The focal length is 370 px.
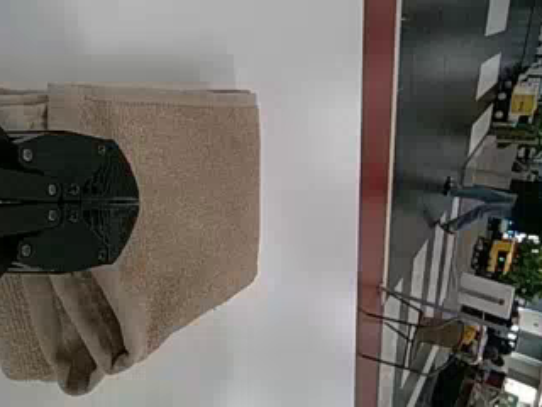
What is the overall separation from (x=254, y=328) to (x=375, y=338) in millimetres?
3736

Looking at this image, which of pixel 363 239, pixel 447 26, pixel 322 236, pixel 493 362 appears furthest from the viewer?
pixel 493 362

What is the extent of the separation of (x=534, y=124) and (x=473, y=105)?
2.80 meters

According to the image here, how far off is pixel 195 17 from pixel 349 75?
27.7 centimetres

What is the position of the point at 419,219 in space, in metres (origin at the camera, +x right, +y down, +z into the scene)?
(1.742, 0.190, 4.363)

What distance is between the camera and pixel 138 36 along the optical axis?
0.26 meters

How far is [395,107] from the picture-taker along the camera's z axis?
9.930ft

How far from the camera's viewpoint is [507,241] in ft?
27.05

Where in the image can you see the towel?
[197,185]

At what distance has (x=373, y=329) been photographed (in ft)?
12.19

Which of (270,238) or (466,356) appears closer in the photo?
(270,238)

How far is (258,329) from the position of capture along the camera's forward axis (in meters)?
0.46

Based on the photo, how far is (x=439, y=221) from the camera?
531.9 centimetres

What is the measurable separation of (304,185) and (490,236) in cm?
1004.5

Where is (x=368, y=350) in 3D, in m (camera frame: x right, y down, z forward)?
(0.975, 1.472, 3.703)

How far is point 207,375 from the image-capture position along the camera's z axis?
393mm

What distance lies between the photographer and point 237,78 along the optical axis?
0.34 metres

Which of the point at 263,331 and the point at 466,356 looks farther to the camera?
the point at 466,356
